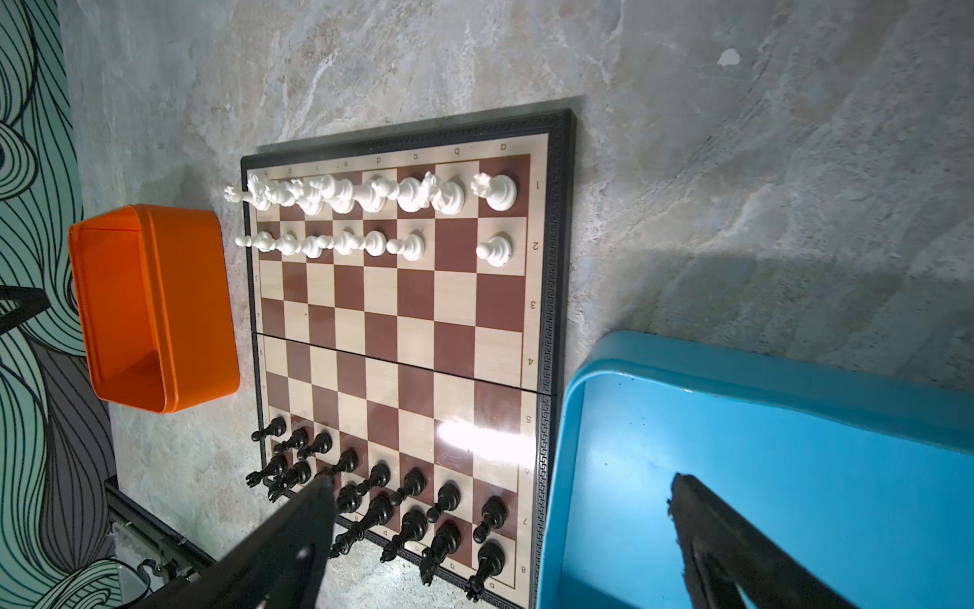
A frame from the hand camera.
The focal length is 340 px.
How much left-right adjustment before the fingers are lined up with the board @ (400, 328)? 6.7 centimetres to the left
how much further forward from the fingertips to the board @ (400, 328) About 14.4 centimetres
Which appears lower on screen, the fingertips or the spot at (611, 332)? The fingertips
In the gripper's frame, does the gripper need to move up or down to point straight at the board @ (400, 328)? Down
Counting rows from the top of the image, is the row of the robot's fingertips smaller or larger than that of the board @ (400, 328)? Larger
